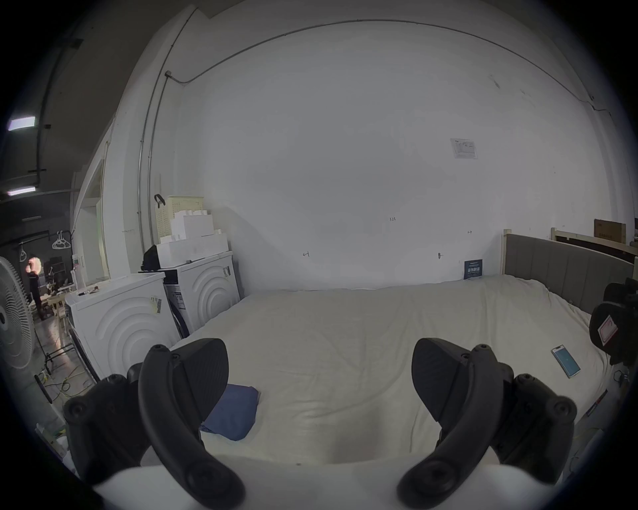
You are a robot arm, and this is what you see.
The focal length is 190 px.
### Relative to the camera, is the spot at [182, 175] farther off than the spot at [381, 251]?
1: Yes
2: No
1: Yes

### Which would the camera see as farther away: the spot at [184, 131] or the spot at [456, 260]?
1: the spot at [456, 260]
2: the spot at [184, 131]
2: the spot at [184, 131]

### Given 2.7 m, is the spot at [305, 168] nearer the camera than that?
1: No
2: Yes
2: Yes

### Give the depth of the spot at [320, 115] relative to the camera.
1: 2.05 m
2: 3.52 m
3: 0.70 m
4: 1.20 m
4: 1.20 m

